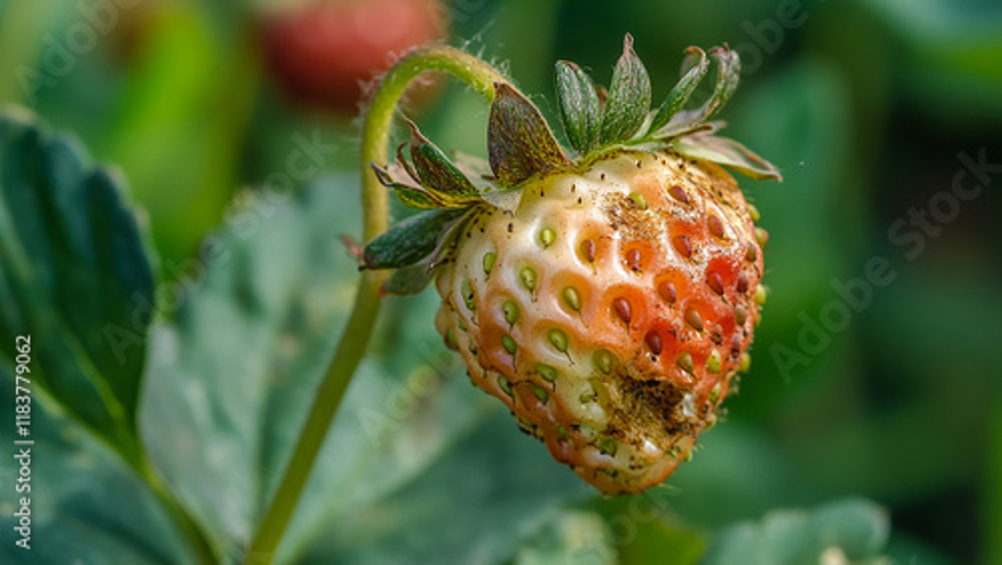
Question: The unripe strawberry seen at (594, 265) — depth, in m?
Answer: The unripe strawberry seen at (594, 265) sits about 0.137 metres away.

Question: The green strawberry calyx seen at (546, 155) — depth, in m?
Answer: The green strawberry calyx seen at (546, 155) sits about 0.138 metres away.

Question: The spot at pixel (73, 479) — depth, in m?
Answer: The spot at pixel (73, 479) sits about 0.170 metres away.

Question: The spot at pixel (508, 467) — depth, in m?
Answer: The spot at pixel (508, 467) sits about 0.176 metres away.

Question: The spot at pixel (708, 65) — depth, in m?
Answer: The spot at pixel (708, 65) sits about 0.142 metres away.

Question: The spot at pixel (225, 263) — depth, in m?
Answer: The spot at pixel (225, 263) sits about 0.182 metres away.

